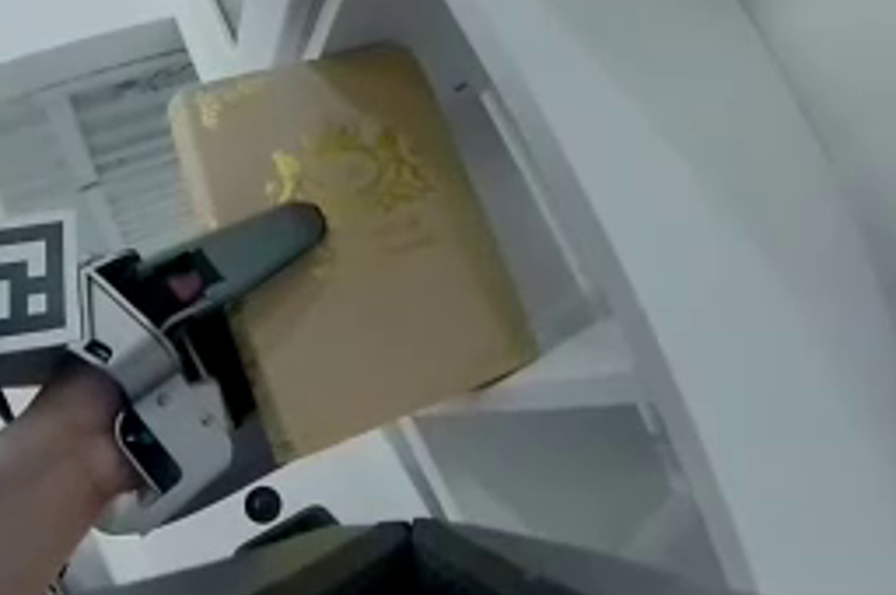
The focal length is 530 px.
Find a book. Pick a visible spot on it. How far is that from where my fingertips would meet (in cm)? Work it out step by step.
Where the fingertips would meet: at (381, 518), depth ≈ 10.7 cm
Book: at (400, 316), depth ≈ 29.3 cm
Forward = object depth - fingertip depth = 29.3 - 10.7 = 18.6 cm
Right of the fingertips ≈ -0.1 cm
Down from the fingertips ≈ -2.7 cm
Distance = √(forward² + right² + down²) = √(18.6² + (-0.1)² + (-2.7)²) = 18.8 cm
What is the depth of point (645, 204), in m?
0.20
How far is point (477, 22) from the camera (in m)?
0.20
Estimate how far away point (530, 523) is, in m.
0.43
